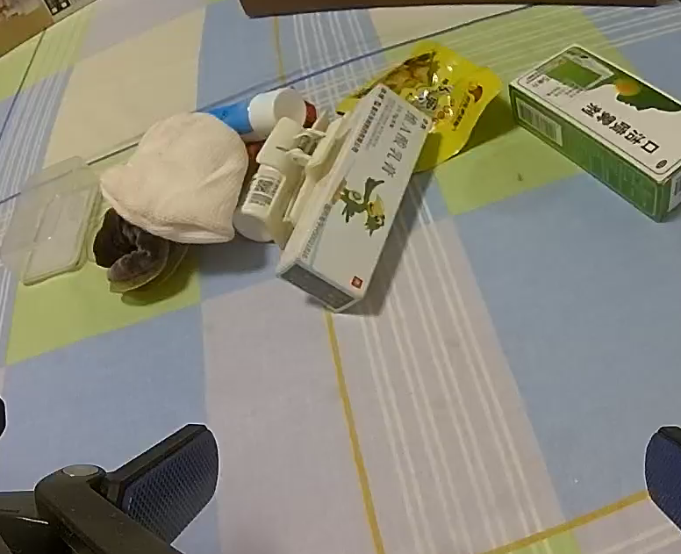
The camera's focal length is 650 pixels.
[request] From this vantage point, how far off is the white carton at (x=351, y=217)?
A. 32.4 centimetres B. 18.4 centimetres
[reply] A
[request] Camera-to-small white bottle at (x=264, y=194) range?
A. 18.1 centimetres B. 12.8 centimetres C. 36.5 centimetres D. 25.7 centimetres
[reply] C
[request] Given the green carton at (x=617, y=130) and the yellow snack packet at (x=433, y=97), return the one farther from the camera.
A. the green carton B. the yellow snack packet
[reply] B
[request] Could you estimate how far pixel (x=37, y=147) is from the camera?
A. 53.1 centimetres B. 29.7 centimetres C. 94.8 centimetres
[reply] A
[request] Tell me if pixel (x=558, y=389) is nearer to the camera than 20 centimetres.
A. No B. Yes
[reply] A
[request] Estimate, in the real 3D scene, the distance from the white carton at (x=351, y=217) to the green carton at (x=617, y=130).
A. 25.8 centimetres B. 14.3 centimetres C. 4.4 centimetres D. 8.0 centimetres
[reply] B
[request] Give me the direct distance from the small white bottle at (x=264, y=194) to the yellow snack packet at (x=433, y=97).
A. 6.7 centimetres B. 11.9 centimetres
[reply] B
